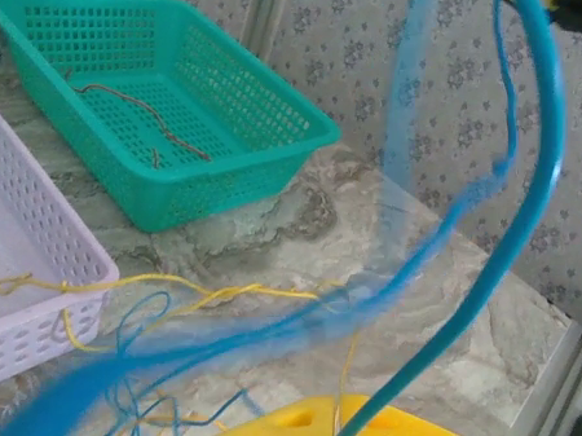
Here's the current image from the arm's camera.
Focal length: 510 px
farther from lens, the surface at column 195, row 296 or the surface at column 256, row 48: the surface at column 256, row 48
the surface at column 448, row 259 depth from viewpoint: 25.3 inches
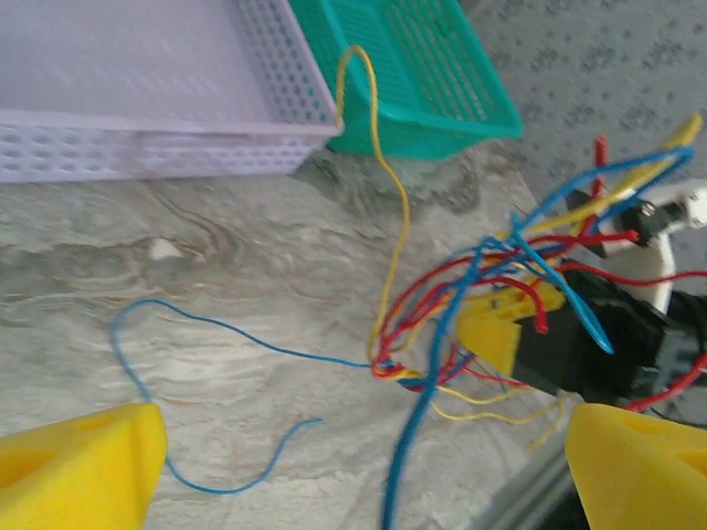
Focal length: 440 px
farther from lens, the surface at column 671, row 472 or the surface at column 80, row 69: the surface at column 80, row 69
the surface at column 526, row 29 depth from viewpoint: 29.1 inches
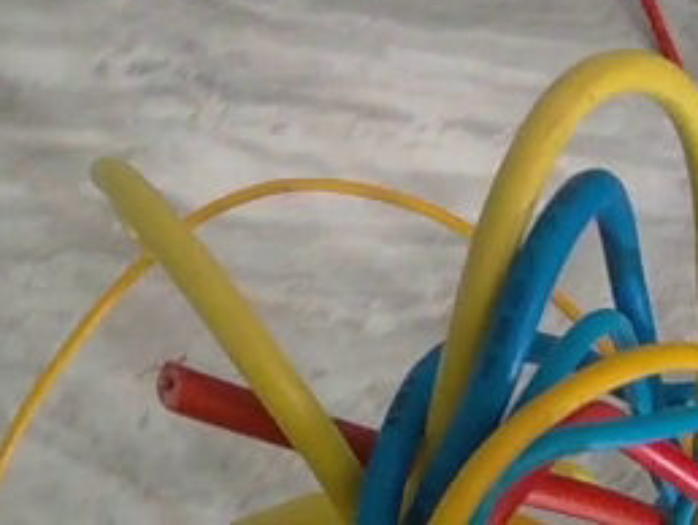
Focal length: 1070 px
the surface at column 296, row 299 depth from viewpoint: 7.7 inches
